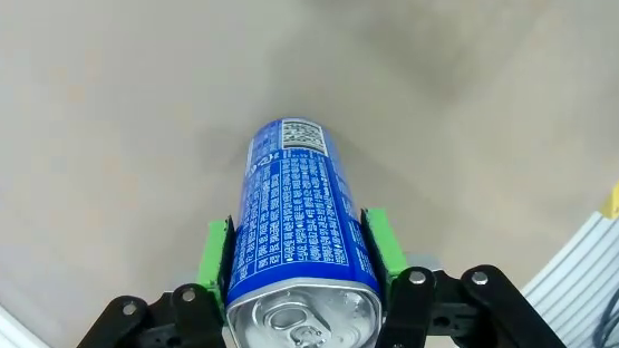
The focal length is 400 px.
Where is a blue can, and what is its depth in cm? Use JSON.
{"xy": [298, 209], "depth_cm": 13.9}
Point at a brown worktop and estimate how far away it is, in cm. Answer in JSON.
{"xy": [93, 58], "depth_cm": 23.2}
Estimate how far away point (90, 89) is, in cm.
23.7
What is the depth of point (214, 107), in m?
0.237
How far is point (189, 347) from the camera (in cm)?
8.7
